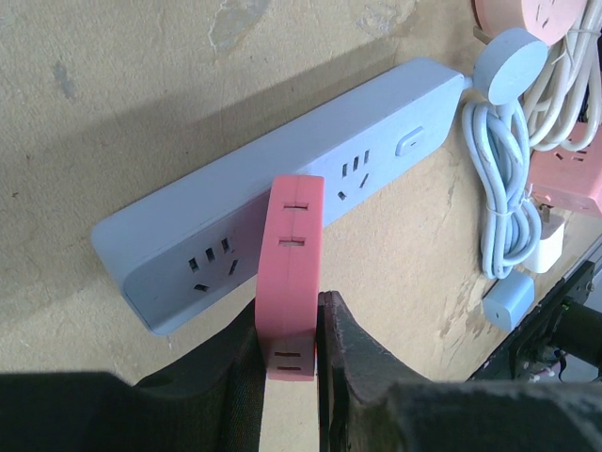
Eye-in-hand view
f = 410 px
Not the length, the width: how wide is the pink plug adapter near [290, 258]? Use cm. Digits only.
1.6
Could you tell me how long the pink plug adapter near [290, 258] is in the real world? Use cm. Digits only.
6.0
